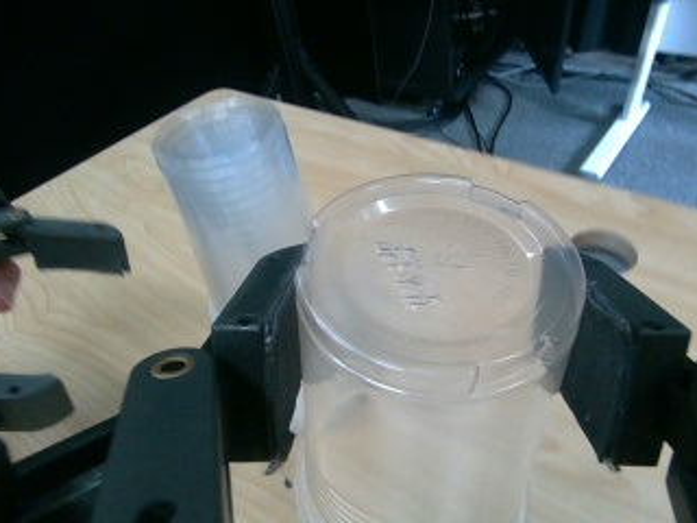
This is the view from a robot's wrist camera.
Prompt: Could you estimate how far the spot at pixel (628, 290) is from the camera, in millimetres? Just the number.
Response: 82

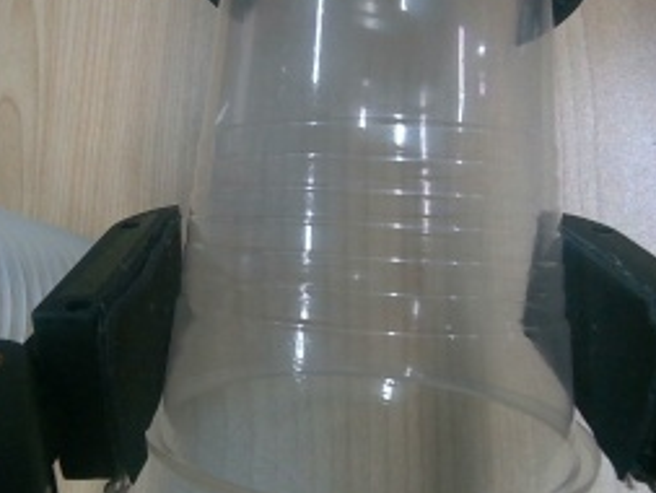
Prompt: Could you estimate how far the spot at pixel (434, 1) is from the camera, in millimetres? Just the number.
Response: 91

